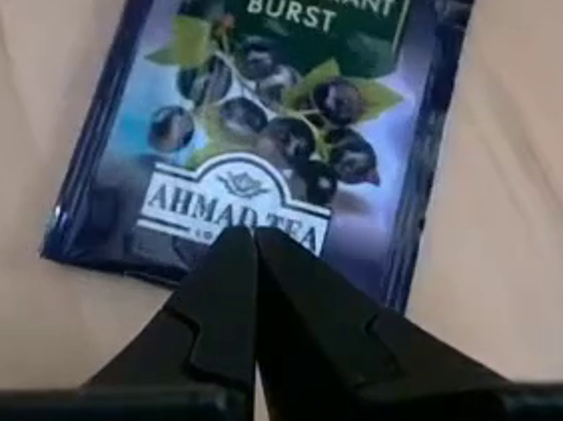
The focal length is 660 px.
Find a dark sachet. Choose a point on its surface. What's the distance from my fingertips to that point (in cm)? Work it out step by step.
Where the fingertips would meet: at (261, 252), depth ~ 10.9 cm
Dark sachet: at (270, 106), depth ~ 12.0 cm
Ahead = object depth - fingertip depth = 12.0 - 10.9 = 1.1 cm
Right of the fingertips ~ 0.3 cm
Down from the fingertips ~ -2.5 cm
Total distance = sqrt(ahead**2 + right**2 + down**2) = sqrt(1.1**2 + 0.3**2 + (-2.5)**2) = 2.7 cm
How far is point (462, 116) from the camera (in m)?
0.120
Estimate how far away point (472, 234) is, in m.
0.114
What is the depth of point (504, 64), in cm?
12.2
